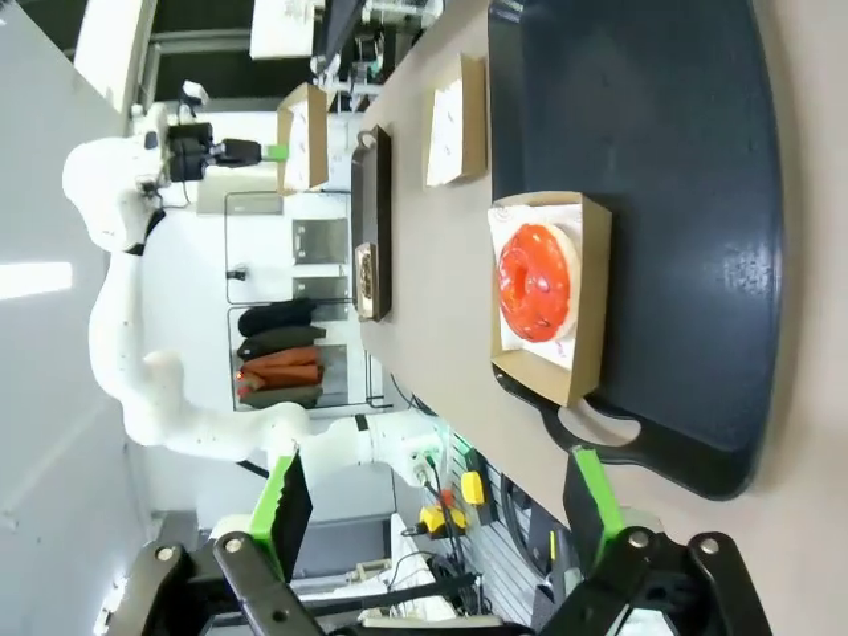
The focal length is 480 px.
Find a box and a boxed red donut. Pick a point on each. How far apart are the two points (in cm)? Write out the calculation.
Box: pixel (549, 376), depth ≈ 37.2 cm
Boxed red donut: pixel (549, 235), depth ≈ 33.4 cm
Gap in the image plane ≈ 10.6 cm
Depth gap = 37.2 − 33.4 = 3.8 cm
Distance = √(gap in the image plane² + depth gap²) = √(10.6² + 3.8²) = 11.3 cm
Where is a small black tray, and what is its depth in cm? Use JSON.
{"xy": [634, 105], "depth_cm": 27.4}
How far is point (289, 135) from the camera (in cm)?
64.3
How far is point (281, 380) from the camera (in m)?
4.168
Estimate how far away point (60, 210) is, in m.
2.558
